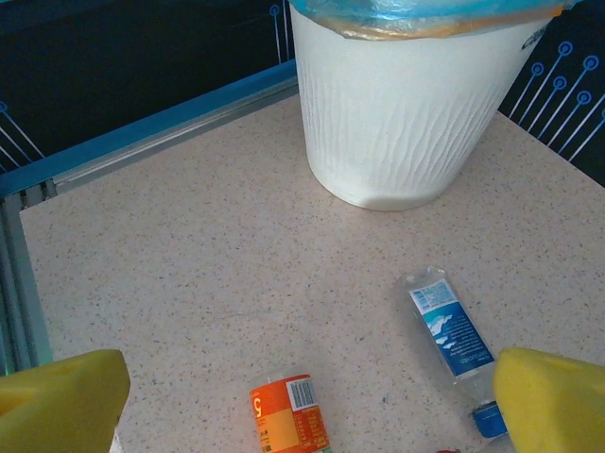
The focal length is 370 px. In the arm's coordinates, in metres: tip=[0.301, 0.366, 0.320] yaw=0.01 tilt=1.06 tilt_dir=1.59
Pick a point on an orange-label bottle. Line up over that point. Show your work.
Orange-label bottle: pixel (289, 425)
Where the gripper would land: (310, 445)
Gap right in the image ≈ -0.017 m
Gap up in the image ≈ 0.014 m
Image right, in the arm's axes = (cos(yaw), sin(yaw)) = (cos(0.01), sin(0.01)) = (1.000, 0.010)
Image up, in the arm's axes = (-sin(yaw), cos(yaw)) = (-0.010, 1.000)
Move = gap right * image right + gap up * image up = -0.017 * (1.000, 0.010) + 0.014 * (-0.010, 1.000) = (-0.017, 0.014) m
New position = tip + move = (0.301, 0.366) + (-0.017, 0.014) = (0.284, 0.380) m
Length of the move = sqrt((-0.017)^2 + 0.014^2) = 0.022 m
Lined up before moving (within 0.02 m)? 0.022 >= 0.02, so no
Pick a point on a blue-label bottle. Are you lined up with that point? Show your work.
Blue-label bottle: pixel (452, 331)
Where the gripper would land: (310, 445)
Gap right in the image ≈ 0.135 m
Gap up in the image ≈ 0.094 m
Image right, in the arm's axes = (cos(yaw), sin(yaw)) = (cos(0.01), sin(0.01)) = (1.000, 0.010)
Image up, in the arm's axes = (-sin(yaw), cos(yaw)) = (-0.010, 1.000)
Move = gap right * image right + gap up * image up = 0.135 * (1.000, 0.010) + 0.094 * (-0.010, 1.000) = (0.134, 0.095) m
New position = tip + move = (0.301, 0.366) + (0.134, 0.095) = (0.435, 0.461) m
Length of the move = sqrt(0.134^2 + 0.095^2) = 0.164 m
Lined up (within 0.02 m)? 0.164 >= 0.02, so no
